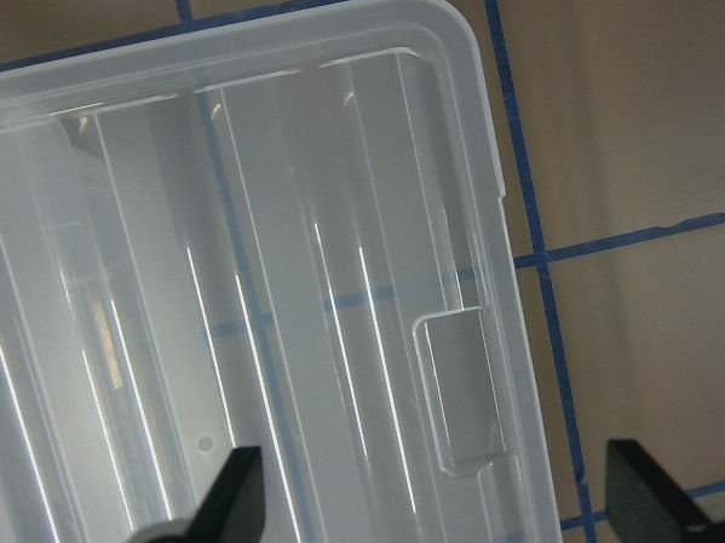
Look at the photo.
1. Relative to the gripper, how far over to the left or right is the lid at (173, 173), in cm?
Left: 16.8 cm.
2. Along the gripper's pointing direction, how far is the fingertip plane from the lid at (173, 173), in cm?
~25.2 cm.
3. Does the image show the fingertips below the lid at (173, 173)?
Yes.
